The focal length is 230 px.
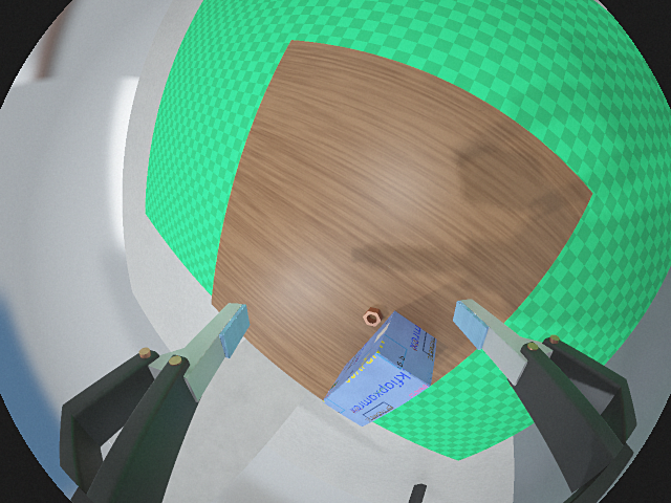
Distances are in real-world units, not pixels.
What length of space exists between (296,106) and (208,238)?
22.9 centimetres

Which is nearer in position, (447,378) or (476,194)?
(476,194)

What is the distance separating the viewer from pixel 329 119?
182 millimetres

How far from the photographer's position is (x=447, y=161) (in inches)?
5.99

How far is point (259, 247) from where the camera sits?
259 mm

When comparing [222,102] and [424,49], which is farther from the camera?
[222,102]

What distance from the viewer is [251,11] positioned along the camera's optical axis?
170 mm

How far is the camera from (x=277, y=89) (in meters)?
0.193

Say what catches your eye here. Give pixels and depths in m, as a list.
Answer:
- box (384,372): 0.154 m
- nut (371,320): 0.217 m

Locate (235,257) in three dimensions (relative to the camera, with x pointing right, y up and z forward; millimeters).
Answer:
(-135, -8, 285)

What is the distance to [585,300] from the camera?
116 millimetres

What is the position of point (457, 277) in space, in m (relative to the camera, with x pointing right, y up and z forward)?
(0.104, -0.022, 0.173)

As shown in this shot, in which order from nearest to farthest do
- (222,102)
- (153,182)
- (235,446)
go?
1. (222,102)
2. (153,182)
3. (235,446)

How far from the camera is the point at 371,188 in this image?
0.606 feet

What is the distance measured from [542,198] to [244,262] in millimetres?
327

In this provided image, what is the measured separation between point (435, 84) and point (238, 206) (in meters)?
0.247

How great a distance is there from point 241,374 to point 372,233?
1831 mm

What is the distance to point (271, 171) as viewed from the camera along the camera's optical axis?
0.732 ft
